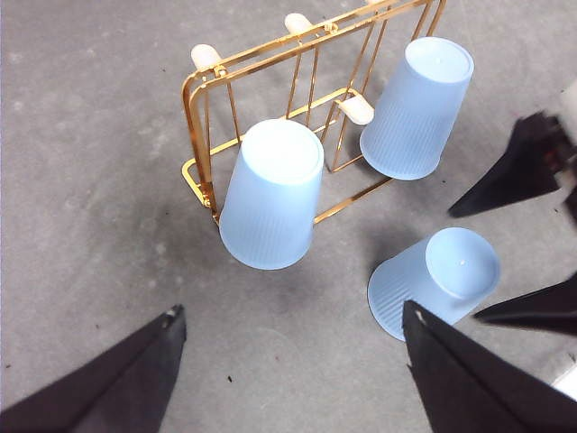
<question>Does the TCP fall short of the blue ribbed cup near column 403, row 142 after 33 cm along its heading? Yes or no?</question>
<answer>no</answer>
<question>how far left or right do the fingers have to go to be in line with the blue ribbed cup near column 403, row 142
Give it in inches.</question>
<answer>right 3.8</answer>
